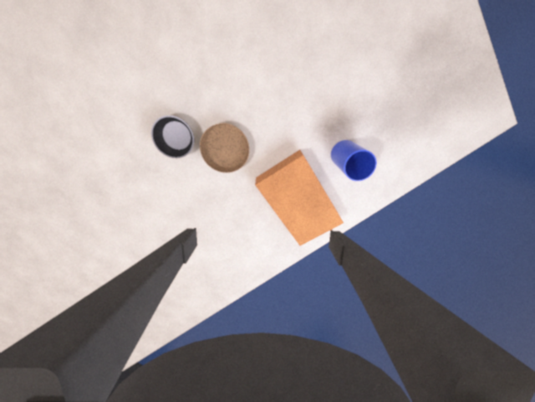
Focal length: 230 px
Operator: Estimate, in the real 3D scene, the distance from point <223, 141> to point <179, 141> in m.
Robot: approximately 0.089 meters
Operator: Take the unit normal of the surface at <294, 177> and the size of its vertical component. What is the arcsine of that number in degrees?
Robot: approximately 90 degrees
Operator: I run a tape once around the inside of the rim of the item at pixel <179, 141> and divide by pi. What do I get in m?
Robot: approximately 0.075 meters
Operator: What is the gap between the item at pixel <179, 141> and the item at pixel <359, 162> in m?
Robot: approximately 0.276 meters
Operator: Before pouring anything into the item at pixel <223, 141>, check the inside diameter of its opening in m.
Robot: approximately 0.095 meters
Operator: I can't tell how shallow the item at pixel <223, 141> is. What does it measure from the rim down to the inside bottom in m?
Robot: approximately 0.021 meters
